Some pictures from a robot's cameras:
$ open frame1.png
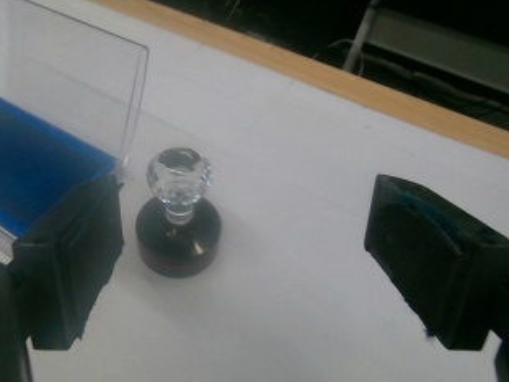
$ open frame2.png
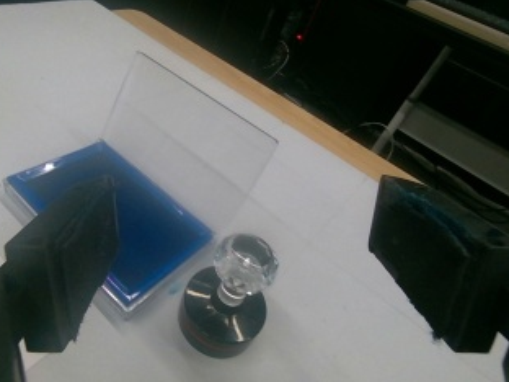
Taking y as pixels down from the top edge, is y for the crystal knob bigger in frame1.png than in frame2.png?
No
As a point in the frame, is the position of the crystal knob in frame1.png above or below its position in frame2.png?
Above
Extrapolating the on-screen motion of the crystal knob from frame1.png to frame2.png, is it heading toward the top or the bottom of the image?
The bottom
